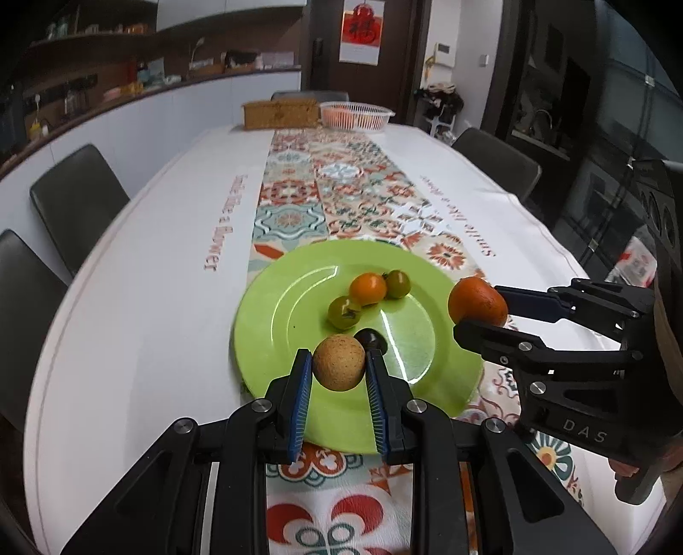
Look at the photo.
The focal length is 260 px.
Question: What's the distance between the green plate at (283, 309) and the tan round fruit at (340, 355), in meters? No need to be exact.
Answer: 0.13 meters

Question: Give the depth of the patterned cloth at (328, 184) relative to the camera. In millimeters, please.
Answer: 440 millimeters

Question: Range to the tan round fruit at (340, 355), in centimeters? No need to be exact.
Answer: 12 centimeters

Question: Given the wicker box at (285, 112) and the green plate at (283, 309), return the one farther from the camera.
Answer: the wicker box

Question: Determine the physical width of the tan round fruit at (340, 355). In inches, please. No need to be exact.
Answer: 1 inch

